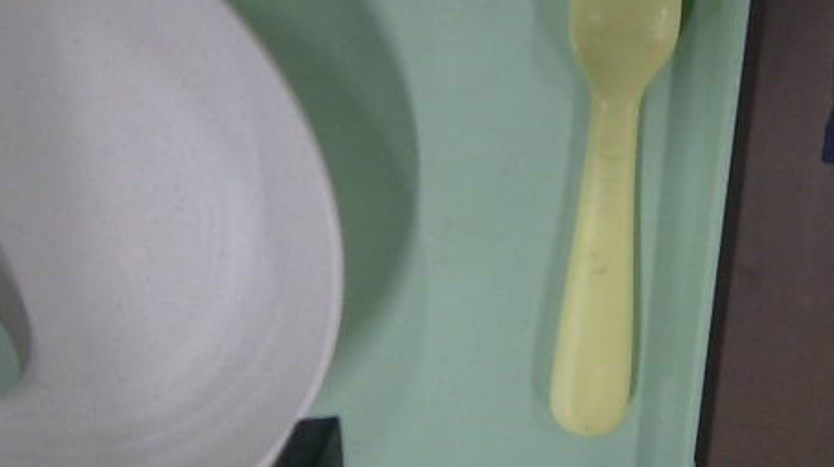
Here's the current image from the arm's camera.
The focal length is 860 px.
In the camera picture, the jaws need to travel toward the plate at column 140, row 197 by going up.
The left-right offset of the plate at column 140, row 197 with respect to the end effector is 12 cm left.
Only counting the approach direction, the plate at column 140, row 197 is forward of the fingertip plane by 7 cm.
